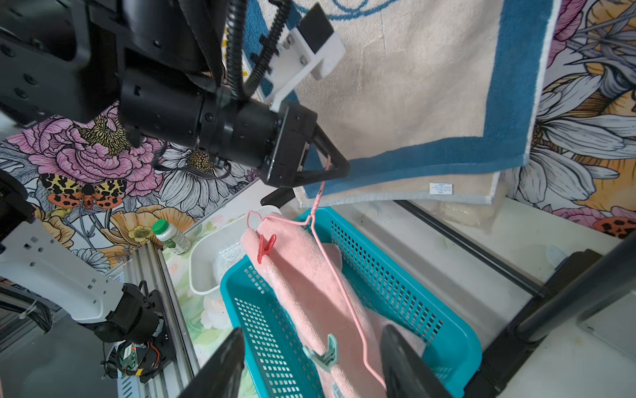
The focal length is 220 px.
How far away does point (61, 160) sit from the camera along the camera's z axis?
0.520 metres

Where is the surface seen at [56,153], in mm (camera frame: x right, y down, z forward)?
(-586, -117, 510)

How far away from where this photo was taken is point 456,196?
37.6 cm

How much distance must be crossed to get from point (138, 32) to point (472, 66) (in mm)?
335

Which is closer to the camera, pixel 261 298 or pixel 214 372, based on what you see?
pixel 214 372

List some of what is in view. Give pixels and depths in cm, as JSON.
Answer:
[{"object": "mint clothespin", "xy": [333, 351], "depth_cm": 27.5}]

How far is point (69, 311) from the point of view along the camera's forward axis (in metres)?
0.340

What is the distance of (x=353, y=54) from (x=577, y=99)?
0.377m

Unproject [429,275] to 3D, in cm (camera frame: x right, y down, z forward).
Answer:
(23.1, 12.5, 44.0)

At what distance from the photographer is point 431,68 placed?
0.276 metres

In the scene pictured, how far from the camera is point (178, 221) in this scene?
740 millimetres

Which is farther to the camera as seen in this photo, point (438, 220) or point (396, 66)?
point (438, 220)

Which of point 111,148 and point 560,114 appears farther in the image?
point 111,148

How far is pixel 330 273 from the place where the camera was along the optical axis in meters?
0.362

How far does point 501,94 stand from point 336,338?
0.355 metres

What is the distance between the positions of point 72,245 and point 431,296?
0.869 m

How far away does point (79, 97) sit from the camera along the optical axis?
0.140 m

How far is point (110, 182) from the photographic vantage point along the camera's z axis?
0.592 m
